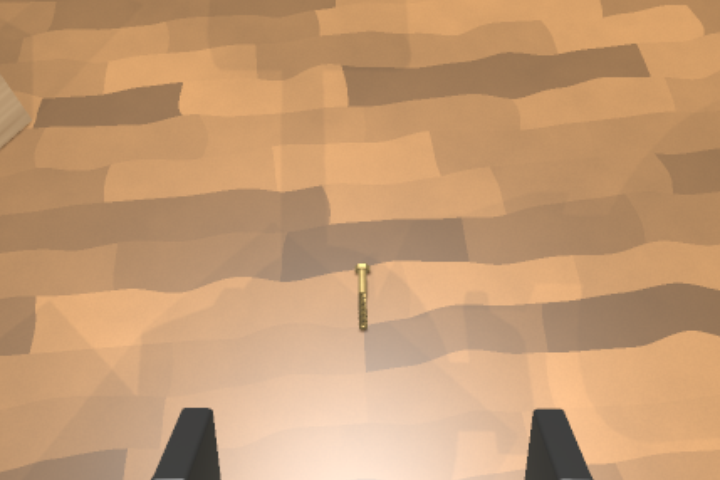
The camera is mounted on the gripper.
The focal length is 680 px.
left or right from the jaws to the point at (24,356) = left
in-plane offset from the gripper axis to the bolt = left by 0.4cm and up by 0.0cm
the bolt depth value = 23.4cm
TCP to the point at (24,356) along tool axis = 6.8cm
